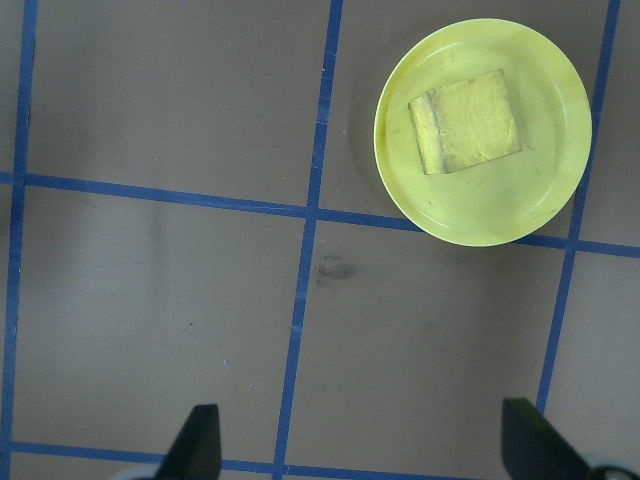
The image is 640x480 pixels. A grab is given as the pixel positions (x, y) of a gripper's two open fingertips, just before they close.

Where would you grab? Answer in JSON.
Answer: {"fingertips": [[458, 74], [482, 169]]}

